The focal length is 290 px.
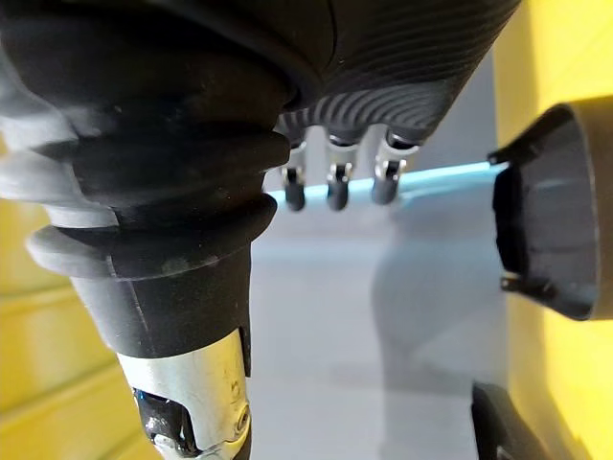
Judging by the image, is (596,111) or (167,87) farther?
(596,111)

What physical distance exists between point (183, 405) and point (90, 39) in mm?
93

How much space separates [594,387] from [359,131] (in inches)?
10.77

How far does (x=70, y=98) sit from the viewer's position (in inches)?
1.74

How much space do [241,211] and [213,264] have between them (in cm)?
1.6

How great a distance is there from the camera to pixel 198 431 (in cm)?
9.1

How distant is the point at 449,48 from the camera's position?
68 mm

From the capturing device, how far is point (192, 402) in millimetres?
90

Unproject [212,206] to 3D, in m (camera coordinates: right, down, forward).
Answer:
(-0.019, -0.008, 0.063)

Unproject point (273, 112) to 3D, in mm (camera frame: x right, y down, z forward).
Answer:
(-6, -29, 64)

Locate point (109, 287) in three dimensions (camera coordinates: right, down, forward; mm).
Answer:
(-45, 11, 68)

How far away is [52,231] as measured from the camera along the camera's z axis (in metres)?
0.06

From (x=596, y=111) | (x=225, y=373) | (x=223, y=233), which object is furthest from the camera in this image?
(x=596, y=111)

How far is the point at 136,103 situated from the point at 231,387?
85mm

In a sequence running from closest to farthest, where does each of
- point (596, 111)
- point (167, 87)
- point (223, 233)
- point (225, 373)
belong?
1. point (167, 87)
2. point (223, 233)
3. point (225, 373)
4. point (596, 111)

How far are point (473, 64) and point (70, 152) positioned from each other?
0.310 feet

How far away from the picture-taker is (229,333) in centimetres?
8.7

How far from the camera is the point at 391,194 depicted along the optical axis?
18.5 cm

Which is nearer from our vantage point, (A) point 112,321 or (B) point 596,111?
(A) point 112,321

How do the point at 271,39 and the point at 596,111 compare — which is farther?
the point at 596,111

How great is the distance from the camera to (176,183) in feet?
0.17

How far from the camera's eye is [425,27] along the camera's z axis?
0.06 metres
